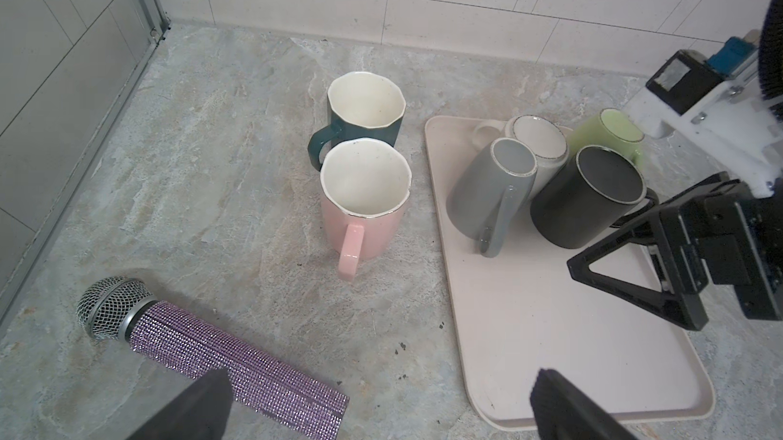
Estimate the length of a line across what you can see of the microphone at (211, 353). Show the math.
Physical span: about 23.0 cm
Opposite edges: (83, 294), (343, 414)
Apparent span = sqrt((343 - 83)^2 + (414 - 294)^2) = 286 px
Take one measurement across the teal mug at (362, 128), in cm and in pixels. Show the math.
Physical span: about 7.1 cm
Opposite edges: (329, 116), (395, 140)
Apparent span = sqrt((395 - 329)^2 + (140 - 116)^2) = 70 px
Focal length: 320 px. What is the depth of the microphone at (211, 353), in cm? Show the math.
Depth = focal length * physical span / apparent span = 320 * 23.0 / 286 = 25.7 cm
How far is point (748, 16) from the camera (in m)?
0.626
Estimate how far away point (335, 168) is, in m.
0.302
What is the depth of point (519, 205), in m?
0.337
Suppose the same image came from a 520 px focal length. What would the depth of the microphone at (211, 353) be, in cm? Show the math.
Depth = focal length * physical span / apparent span = 520 * 23.0 / 286 = 41.8 cm
